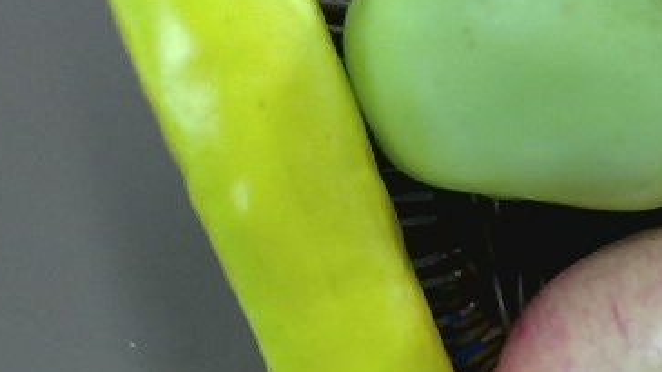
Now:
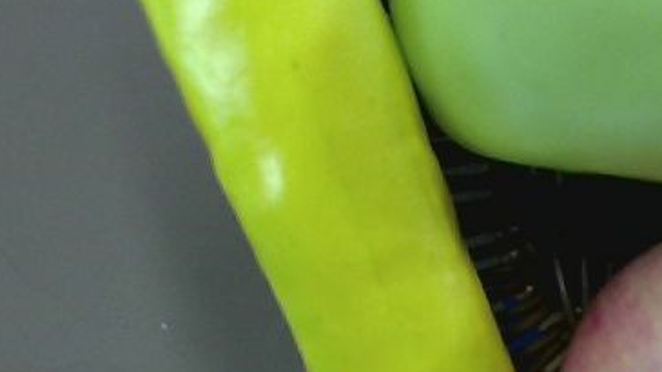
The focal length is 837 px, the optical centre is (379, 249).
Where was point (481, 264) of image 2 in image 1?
[428, 282]
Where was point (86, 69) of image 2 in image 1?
[57, 107]
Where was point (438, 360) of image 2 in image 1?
[383, 363]
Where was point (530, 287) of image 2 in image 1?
[472, 303]
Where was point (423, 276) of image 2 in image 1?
[369, 289]
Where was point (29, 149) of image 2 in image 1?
[2, 182]
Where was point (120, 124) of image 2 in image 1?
[89, 157]
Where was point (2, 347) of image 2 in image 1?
out of view
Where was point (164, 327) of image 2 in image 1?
[130, 348]
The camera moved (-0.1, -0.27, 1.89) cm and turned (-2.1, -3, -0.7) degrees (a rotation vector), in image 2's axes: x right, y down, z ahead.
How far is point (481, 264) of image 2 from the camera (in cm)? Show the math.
Match in image 1: (428, 282)
Lens distortion: small
Without the rotation = (428, 282) rotated by (2.1, 3, 0.7) degrees = (472, 252)
Disparity in y = 252 - 264 = -12 px
Pixels from centre = 252 - 249 = 3 px
Depth = (focal length * move down - pixels from centre * move ahead) / disparity = (837 * (-0.27) - 3 * 1.89) / (-12) = (-225.99 - 5.67) / (-12) = -231.66 / (-12) = 19.3 cm
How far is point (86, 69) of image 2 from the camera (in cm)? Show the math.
Match in image 1: (57, 107)
Lens distortion: small
Without the rotation = (57, 107) rotated by (2.1, 3, 0.7) degrees = (106, 75)
Disparity in x = 106 - 86 = 20 px
Pixels from centre = 106 - 379 = -273 px
Depth = (focal length * move right - pixels from centre * move ahead) / disparity = (837 * (-0.1) - (-273) * 1.89) / 20 = (-83.7 - (-515.97)) / 20 = 432.27 / 20 = 21.6 cm
